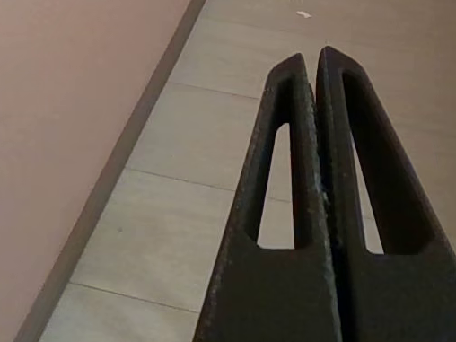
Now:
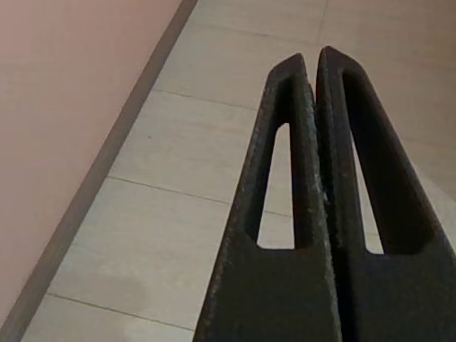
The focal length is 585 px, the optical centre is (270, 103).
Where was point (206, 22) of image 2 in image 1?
[189, 83]
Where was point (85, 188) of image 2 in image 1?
[41, 304]
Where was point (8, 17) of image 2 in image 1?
out of view
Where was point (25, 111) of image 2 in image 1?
out of view
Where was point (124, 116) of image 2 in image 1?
[90, 207]
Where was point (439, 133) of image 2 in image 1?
[451, 219]
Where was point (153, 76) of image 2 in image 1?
[126, 153]
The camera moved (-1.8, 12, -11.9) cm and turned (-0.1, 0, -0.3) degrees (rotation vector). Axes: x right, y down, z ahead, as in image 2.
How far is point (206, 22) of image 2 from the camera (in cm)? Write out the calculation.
Match in image 1: (189, 83)
Lens distortion: small
Corrected for the turn = (189, 83) rotated by (0.1, 0, 0.3) degrees = (189, 82)
Shift in y = 82 - 22 = 60 px
Pixels from centre = 82 - 103 = -21 px
Depth = (focal length × move down - pixels from centre × move ahead) / shift = (585 × 12 - (-21) × (-11.9)) / 60 = (7020 - 249.9) / 60 = 6770.1 / 60 = 112.8 cm
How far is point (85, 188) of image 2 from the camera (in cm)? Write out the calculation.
Match in image 1: (41, 304)
Lens distortion: small
Corrected for the turn = (41, 304) rotated by (0.1, 0, 0.3) degrees = (40, 302)
Shift in y = 302 - 188 = 114 px
Pixels from centre = 302 - 103 = 199 px
Depth = (focal length × move down - pixels from centre × move ahead) / shift = (585 × 12 - 199 × (-11.9)) / 114 = (7020 - (-2368.1)) / 114 = 9388.1 / 114 = 82.4 cm
